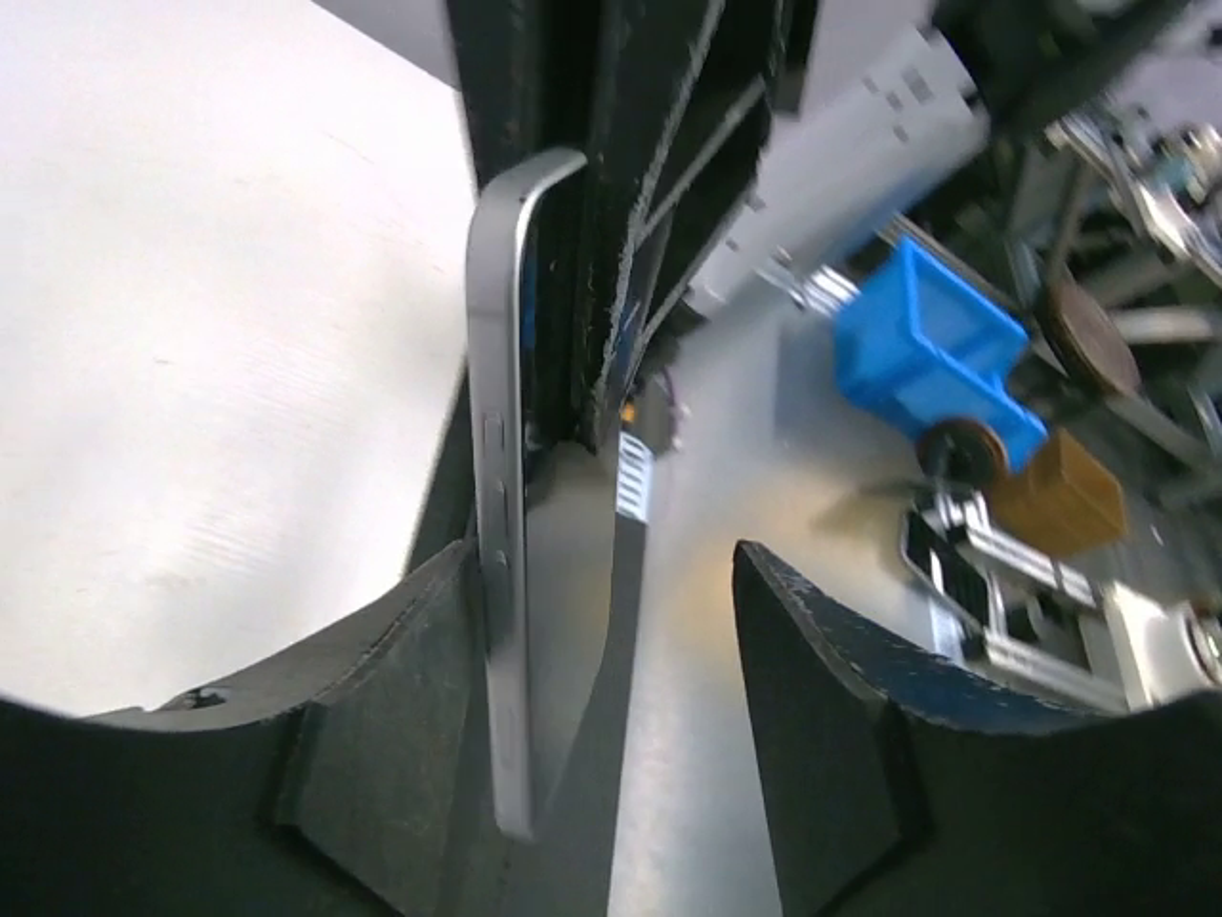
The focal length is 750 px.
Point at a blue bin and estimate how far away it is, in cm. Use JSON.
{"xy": [927, 352], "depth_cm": 70.9}
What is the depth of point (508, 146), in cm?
12.4
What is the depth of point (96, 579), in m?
0.363
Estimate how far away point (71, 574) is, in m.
0.357
